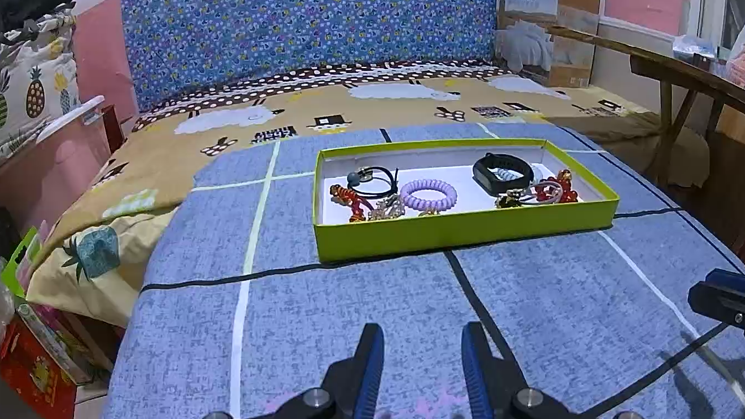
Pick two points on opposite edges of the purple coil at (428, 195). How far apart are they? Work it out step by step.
Real span ≈ 5.4 cm
Endpoints: (400, 195), (457, 195)
Span in pixels = 457 − 400 = 57 px
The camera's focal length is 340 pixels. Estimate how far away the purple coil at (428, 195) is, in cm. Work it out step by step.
Distance from the camera = focal length × real span / span in pixels = 340 × 5.4 / 57 = 32.2 cm
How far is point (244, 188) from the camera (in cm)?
34.1
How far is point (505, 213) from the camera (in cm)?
26.0
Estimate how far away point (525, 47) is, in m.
1.250
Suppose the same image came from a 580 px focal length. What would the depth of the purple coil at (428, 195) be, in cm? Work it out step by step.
Distance from the camera = focal length × real span / span in pixels = 580 × 5.4 / 57 = 54.9 cm
